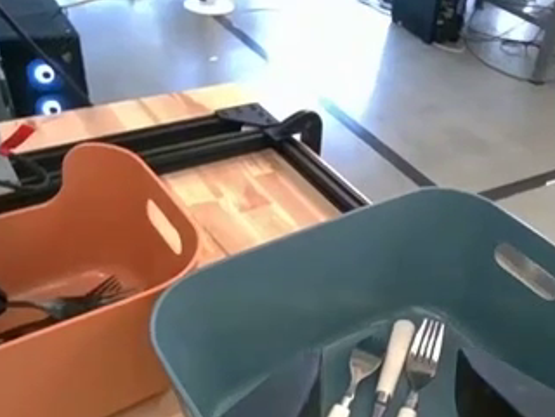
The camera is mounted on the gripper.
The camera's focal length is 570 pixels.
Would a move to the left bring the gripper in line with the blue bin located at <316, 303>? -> yes
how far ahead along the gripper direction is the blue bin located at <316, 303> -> around 305 mm
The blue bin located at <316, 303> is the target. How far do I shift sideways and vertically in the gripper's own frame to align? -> left 35 mm, down 114 mm
